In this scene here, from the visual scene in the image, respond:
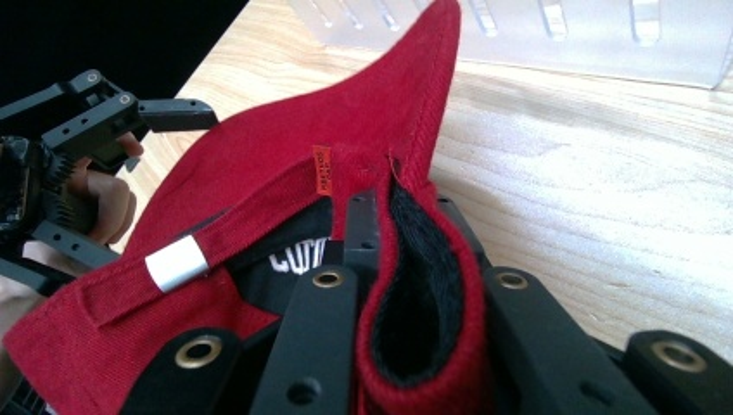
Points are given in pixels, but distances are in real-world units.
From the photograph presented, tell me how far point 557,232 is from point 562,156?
1.65 inches

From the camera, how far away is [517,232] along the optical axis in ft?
0.613

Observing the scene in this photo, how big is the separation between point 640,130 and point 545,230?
6.5cm

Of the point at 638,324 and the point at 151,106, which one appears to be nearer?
the point at 638,324

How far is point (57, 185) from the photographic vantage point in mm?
187

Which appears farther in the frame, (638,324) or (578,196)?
(578,196)

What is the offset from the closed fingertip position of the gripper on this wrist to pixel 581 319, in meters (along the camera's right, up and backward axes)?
(0.082, -0.041, -0.045)

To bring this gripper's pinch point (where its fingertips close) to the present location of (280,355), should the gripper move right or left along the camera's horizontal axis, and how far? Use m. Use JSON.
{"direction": "left", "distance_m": 0.022}

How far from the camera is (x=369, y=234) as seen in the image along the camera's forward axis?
0.091 meters

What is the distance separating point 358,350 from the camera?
61mm

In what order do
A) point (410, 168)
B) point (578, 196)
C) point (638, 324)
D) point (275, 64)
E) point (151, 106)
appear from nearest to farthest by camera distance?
point (410, 168) < point (638, 324) < point (578, 196) < point (151, 106) < point (275, 64)

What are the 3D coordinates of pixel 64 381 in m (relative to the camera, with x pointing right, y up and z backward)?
(-0.094, -0.054, -0.116)

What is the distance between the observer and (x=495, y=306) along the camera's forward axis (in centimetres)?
7.0

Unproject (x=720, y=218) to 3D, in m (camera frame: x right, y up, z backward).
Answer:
(0.141, -0.005, -0.148)

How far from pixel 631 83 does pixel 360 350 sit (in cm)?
20.6

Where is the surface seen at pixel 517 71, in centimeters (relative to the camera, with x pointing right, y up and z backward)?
(9.3, 8.3, -22.9)

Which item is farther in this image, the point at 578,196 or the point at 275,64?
the point at 275,64

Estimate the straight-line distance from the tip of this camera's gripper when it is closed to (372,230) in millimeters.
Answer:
21

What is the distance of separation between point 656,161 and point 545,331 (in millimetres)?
153

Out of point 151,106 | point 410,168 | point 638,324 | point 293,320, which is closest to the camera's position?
point 293,320

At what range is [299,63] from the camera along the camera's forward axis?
367 millimetres

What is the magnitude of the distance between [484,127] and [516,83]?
0.033 m

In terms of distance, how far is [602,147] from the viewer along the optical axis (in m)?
0.183

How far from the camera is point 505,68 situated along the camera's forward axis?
0.234 m

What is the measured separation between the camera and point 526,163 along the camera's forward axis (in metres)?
0.200

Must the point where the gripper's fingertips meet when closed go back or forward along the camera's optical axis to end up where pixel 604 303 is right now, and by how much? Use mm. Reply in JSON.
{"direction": "forward", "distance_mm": 44}
